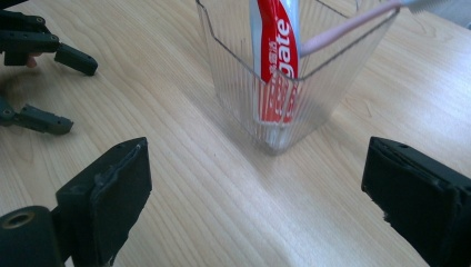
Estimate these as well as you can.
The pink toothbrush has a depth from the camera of 179 mm.
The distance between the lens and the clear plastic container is 150 mm.
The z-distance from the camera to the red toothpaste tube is 178 mm.
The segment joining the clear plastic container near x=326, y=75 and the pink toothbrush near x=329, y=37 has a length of 47 mm.
